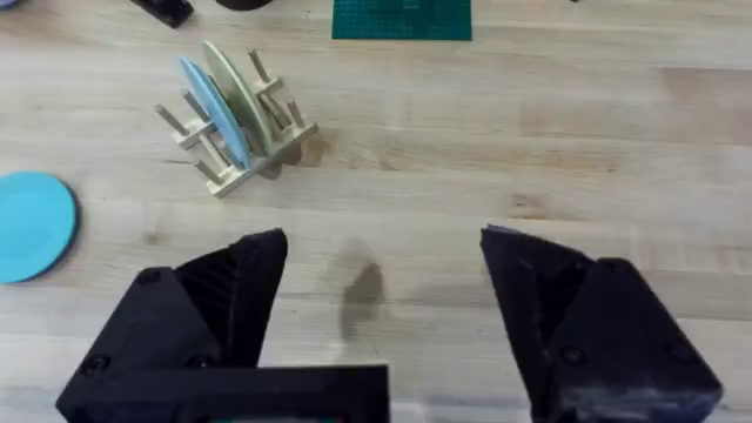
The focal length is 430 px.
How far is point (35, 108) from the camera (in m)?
0.476
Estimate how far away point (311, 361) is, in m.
0.406
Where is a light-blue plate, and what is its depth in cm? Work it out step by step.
Location: (205, 88)
Edges: (188, 60), (249, 163)
Apparent size = √((249 - 188)² + (163 - 60)²) = 120 px
True size ≈ 9.7 cm
Depth = focal length · true size / apparent size = 430 · 9.7 / 120 = 34.8 cm
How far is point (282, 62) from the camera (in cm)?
48.6
